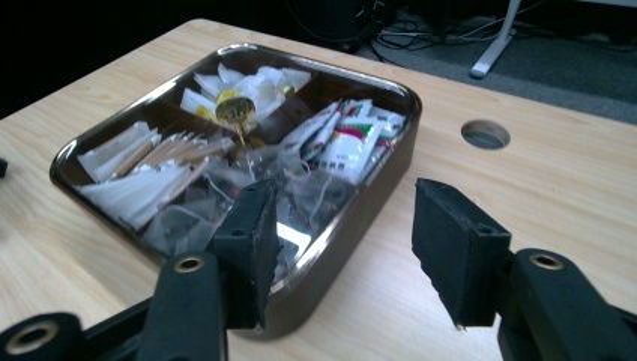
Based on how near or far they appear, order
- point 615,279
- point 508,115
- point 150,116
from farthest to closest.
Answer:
point 508,115 > point 150,116 > point 615,279

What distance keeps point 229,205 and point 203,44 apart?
1.289 ft

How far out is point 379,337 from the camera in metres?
0.225

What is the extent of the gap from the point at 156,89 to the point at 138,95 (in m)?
0.135

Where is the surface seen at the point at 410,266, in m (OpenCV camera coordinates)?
(0.074, 0.069, 0.258)

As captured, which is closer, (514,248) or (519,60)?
(514,248)

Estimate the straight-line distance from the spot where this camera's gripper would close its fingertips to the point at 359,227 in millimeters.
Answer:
150

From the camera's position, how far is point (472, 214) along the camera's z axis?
0.077 m

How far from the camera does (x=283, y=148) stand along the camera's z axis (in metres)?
0.273

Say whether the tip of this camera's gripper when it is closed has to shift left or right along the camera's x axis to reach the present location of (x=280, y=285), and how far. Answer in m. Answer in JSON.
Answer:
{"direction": "left", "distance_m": 0.030}

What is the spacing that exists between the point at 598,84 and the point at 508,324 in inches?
73.58

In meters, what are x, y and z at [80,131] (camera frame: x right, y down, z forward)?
(-0.295, -0.060, 0.403)

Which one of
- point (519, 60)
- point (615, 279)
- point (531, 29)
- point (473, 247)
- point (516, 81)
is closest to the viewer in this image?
point (473, 247)

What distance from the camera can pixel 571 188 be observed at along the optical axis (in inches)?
11.69

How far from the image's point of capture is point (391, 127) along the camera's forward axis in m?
0.296

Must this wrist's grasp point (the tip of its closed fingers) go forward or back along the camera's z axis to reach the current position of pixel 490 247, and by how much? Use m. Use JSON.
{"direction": "back", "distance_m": 0.043}

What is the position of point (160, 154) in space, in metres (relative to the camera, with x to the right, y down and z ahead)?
(-0.150, -0.025, 0.309)

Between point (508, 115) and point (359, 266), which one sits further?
point (508, 115)

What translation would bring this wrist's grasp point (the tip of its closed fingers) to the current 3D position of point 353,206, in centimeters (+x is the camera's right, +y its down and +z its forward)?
(1.6, 1.2, 11.4)

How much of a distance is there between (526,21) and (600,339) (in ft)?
7.162

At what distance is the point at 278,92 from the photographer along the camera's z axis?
1.122ft

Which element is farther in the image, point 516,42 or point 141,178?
point 516,42

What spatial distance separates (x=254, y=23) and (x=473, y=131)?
1438mm

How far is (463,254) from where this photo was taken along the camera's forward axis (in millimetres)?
73

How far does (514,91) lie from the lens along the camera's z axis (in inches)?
56.87

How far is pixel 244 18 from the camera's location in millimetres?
1505

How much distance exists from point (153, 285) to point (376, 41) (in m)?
1.850
